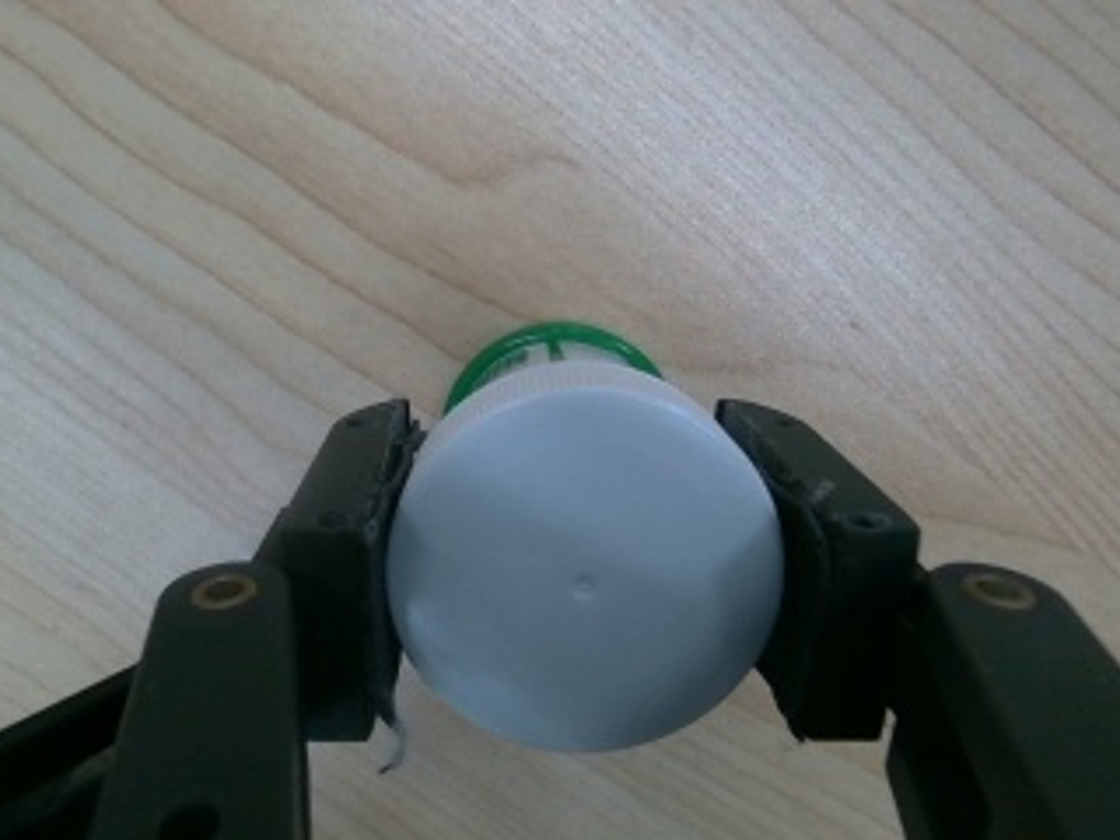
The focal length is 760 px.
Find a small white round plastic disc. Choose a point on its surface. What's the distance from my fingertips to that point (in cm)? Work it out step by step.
Where the fingertips would meet: at (562, 463), depth ≈ 11.2 cm
Small white round plastic disc: at (582, 565), depth ≈ 7.2 cm
Forward = object depth − fingertip depth = 7.2 − 11.2 = -4.0 cm
Right of the fingertips ≈ -0.1 cm
Down from the fingertips ≈ 0.7 cm
Distance = √(forward² + right² + down²) = √((-4.0)² + (-0.1)² + 0.7²) = 4.1 cm
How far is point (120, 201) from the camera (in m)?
0.119
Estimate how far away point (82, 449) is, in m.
0.130
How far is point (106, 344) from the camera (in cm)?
12.5
